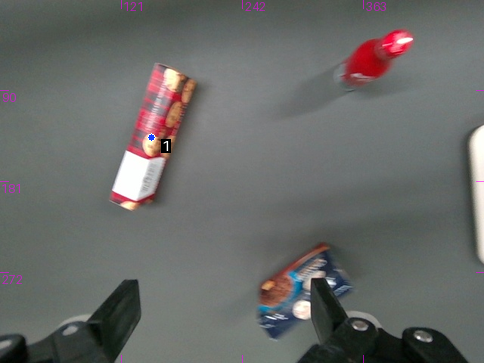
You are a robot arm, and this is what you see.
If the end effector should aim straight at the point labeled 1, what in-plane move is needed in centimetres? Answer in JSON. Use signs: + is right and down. {"right_cm": -11.9, "down_cm": -7.7}
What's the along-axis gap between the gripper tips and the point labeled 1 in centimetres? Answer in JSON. {"value_cm": 27.4}
